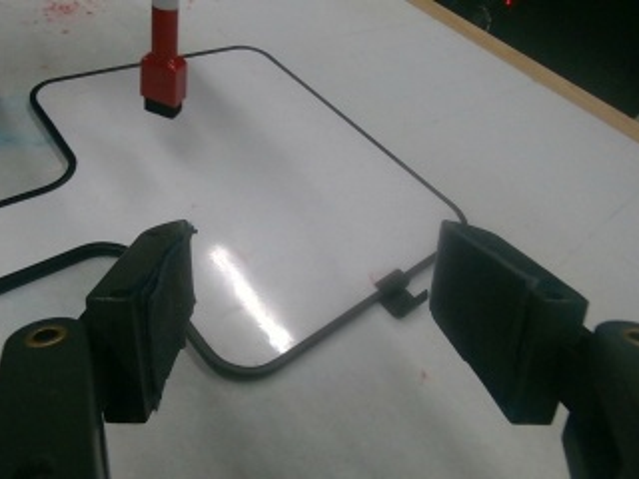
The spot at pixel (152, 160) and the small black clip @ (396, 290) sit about 5.2 inches from each other.
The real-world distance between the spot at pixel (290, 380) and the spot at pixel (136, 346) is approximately 3.9 inches.
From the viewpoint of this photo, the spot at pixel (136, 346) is 2.6 inches away.
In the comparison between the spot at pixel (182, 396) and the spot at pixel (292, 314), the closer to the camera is the spot at pixel (182, 396).
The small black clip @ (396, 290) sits 7.7 inches from the camera.
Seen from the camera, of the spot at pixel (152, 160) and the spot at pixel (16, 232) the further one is the spot at pixel (152, 160).
